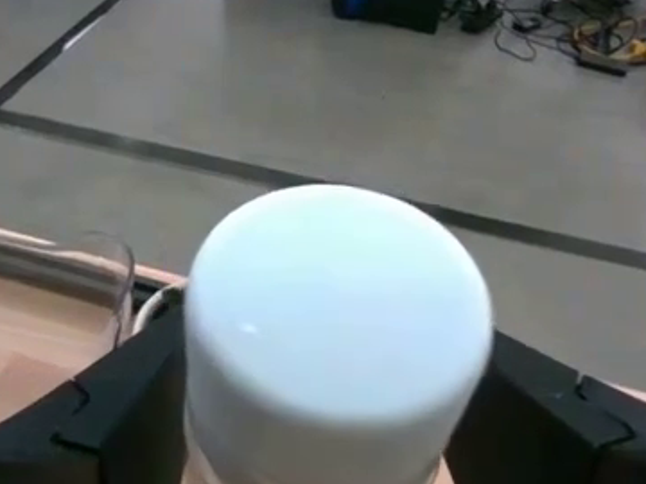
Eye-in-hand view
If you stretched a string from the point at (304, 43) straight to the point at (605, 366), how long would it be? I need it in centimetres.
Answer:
167
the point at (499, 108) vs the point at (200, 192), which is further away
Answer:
point at (499, 108)
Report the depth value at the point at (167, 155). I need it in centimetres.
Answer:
186
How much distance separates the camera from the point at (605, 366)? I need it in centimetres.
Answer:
149
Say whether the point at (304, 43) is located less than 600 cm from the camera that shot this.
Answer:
yes
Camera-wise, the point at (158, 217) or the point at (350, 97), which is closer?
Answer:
point at (158, 217)
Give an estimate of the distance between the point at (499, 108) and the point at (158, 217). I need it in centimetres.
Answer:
135
